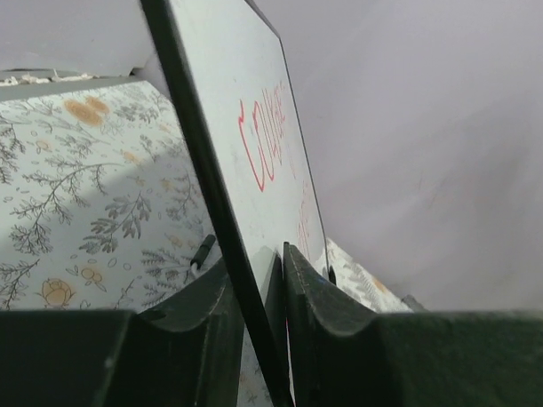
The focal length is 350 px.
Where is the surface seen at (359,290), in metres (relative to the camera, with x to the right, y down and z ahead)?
(0.152, 0.149, 0.600)

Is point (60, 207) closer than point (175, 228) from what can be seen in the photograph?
Yes

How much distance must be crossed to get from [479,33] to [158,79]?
0.569 m

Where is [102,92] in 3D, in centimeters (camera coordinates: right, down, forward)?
(-21.5, -14.1, 44.0)

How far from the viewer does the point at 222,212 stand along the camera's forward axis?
0.301 ft

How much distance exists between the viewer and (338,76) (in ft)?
2.068

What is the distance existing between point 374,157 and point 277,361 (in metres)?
0.625

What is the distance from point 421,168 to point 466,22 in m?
0.259

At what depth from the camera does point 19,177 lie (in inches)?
9.58

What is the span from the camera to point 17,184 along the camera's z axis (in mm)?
237

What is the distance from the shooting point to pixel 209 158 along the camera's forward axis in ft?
0.285

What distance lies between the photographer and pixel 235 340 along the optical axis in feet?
0.343

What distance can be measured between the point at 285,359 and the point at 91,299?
6.06 inches

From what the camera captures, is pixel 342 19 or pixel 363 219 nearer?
pixel 342 19

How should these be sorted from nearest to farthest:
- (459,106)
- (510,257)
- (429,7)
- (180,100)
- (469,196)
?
1. (180,100)
2. (429,7)
3. (459,106)
4. (469,196)
5. (510,257)

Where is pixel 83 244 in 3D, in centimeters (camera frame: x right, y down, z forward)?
(-13.1, 2.9, 24.0)

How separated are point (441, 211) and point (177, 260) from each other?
23.78 inches

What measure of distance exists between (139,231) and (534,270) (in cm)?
85.4

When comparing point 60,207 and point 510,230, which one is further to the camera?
point 510,230

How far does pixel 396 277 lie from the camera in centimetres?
78.7

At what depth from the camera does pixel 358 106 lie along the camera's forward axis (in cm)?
64.7

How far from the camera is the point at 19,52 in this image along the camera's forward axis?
1.142ft

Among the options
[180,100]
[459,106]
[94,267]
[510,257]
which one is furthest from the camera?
[510,257]
